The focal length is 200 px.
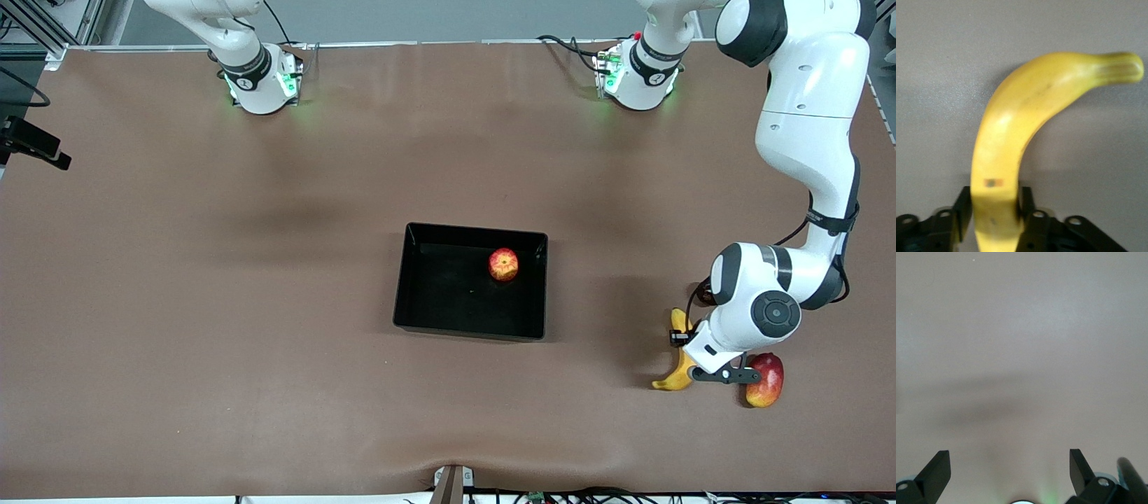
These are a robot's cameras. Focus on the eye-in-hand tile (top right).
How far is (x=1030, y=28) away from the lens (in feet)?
0.483

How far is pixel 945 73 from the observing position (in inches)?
6.14

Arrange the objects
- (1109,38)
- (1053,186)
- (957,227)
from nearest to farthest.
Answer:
(957,227) < (1109,38) < (1053,186)

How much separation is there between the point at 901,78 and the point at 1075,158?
0.154 metres

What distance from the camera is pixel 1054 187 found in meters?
0.166

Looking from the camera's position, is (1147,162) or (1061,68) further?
(1147,162)

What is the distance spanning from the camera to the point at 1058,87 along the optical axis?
122 mm

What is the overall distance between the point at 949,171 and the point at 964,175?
1.4 cm

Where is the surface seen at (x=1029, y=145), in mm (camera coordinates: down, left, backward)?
(16, -6, -161)

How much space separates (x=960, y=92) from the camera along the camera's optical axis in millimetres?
158

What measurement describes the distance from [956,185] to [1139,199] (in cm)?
14.8

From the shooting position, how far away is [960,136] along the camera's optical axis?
0.536 feet

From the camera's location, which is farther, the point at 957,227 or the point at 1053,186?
the point at 1053,186

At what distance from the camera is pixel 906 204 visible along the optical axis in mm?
177

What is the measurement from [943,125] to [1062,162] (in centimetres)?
10.0

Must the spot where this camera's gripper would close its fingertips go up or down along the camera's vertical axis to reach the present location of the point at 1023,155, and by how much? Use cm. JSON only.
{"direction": "up", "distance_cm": 4.1}

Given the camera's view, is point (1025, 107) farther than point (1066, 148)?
No

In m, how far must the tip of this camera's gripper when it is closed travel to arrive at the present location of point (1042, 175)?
0.045

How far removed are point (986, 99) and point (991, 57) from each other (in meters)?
0.033

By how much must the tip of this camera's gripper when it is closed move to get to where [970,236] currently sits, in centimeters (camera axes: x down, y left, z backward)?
(3.6, 2.5, -1.6)

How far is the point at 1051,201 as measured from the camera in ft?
0.552

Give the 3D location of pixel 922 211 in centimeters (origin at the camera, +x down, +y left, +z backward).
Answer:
(7.8, 9.0, -17.7)

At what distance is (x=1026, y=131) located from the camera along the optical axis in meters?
0.127

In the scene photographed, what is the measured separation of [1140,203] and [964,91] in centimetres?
16.4

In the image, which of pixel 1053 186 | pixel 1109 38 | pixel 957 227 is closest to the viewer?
pixel 957 227

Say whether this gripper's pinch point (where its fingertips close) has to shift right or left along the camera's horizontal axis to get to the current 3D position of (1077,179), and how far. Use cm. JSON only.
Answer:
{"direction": "right", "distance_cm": 6.5}

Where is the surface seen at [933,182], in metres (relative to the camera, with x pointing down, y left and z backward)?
(0.049, 0.077, -0.172)
